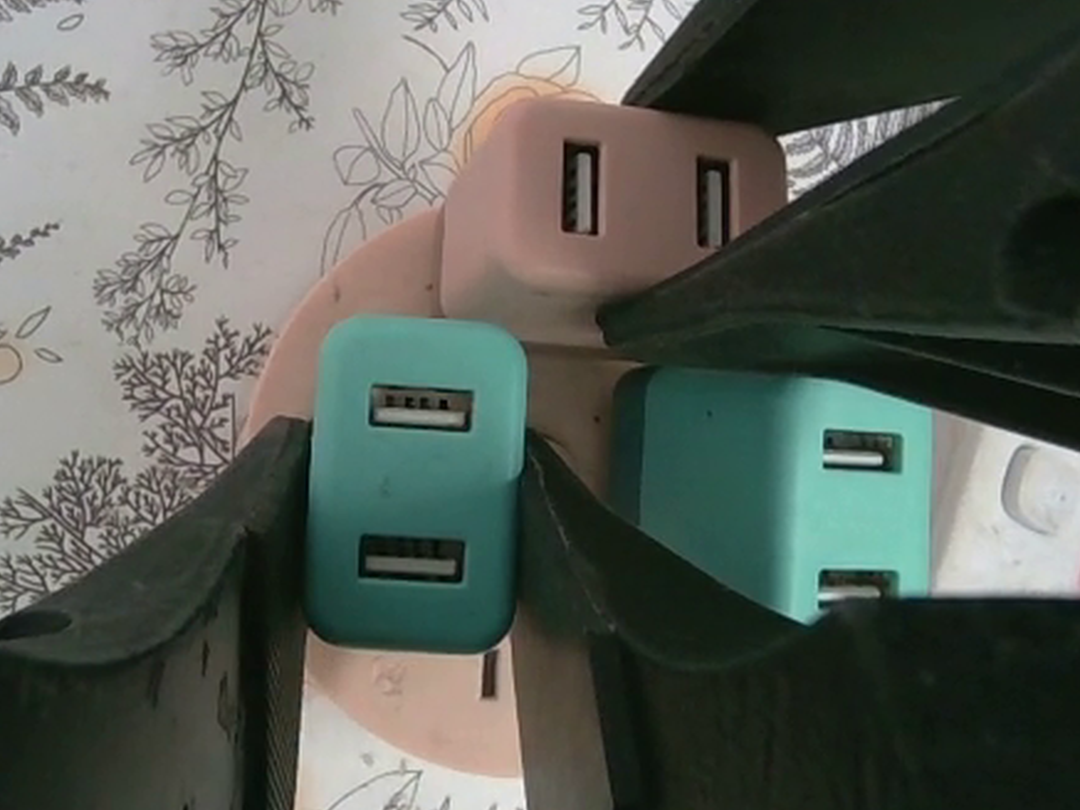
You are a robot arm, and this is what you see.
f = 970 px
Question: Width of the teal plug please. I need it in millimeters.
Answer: 25 millimeters

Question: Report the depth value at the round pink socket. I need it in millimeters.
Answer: 164 millimeters

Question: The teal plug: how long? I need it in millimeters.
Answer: 40 millimeters

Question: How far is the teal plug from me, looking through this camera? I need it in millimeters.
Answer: 115 millimeters

